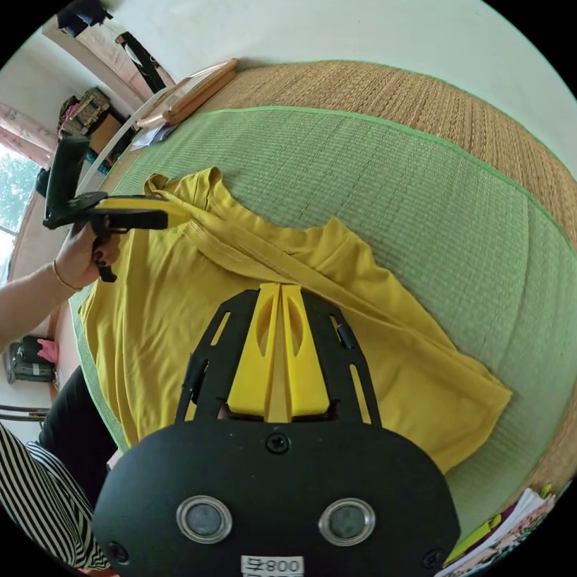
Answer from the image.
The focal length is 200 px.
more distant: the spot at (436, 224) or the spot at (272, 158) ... the spot at (272, 158)
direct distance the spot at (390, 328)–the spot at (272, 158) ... 33 centimetres
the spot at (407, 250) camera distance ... 21 centimetres
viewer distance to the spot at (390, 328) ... 19 centimetres
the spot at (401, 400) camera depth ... 17 centimetres
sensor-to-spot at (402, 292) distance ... 20 centimetres
